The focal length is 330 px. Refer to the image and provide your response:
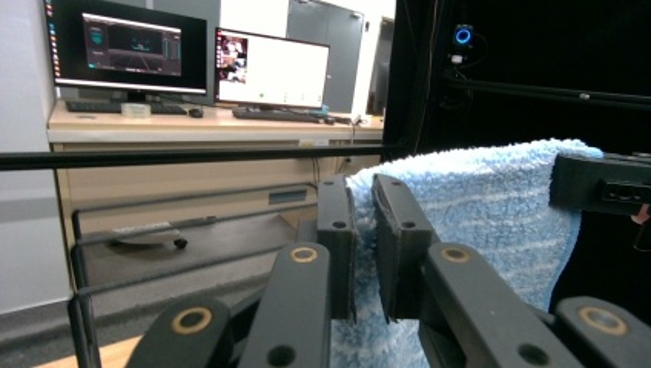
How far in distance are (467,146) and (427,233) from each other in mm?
1574

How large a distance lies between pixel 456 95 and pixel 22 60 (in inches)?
61.62

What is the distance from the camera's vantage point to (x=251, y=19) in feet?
11.981

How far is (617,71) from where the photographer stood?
1.074 meters

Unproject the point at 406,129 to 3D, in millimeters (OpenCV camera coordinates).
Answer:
(374, -256, 1558)

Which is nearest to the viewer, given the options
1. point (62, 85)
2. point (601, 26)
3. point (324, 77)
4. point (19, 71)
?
point (19, 71)

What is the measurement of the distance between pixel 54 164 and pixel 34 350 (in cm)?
70.7

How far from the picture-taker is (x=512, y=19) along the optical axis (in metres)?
1.306

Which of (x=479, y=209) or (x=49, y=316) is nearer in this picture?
(x=479, y=209)

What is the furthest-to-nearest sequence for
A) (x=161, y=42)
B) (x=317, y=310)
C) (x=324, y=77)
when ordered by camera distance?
(x=324, y=77) → (x=161, y=42) → (x=317, y=310)

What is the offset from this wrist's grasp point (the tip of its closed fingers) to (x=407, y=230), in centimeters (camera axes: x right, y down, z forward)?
(0.9, 0.3, -3.7)

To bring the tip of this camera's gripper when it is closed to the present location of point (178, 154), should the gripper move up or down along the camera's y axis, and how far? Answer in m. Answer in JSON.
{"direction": "up", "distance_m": 0.099}

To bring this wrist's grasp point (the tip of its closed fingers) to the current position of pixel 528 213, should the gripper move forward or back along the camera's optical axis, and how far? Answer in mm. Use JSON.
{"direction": "forward", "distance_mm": 45}

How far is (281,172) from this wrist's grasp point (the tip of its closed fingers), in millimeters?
1532

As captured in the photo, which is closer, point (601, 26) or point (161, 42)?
point (601, 26)

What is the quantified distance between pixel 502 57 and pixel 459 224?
4.853 feet

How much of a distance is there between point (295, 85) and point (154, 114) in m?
0.750

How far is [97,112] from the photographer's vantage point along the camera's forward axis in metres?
1.252

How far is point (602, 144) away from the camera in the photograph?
43.08 inches

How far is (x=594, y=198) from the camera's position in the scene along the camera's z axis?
0.152 metres

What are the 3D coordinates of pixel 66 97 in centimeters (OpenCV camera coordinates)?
(-109.9, -36.9, 140.0)

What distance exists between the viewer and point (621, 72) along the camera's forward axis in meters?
1.068

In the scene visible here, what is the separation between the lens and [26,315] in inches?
46.05

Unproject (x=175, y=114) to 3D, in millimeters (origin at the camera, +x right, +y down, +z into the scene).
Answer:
(-657, -307, 1453)

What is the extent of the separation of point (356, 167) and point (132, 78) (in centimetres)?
115.3

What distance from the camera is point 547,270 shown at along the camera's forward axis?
0.165 m
